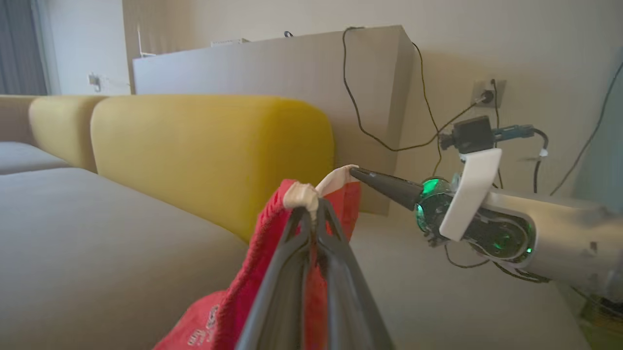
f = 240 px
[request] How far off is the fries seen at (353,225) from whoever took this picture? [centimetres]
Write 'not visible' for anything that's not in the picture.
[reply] not visible
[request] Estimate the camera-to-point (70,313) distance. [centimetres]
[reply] About 32.1 centimeters.
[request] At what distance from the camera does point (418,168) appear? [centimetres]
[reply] About 93.8 centimeters.
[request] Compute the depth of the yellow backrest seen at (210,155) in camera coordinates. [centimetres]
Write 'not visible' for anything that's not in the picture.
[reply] About 65.7 centimeters.
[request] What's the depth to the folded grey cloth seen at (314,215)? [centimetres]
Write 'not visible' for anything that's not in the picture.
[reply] not visible
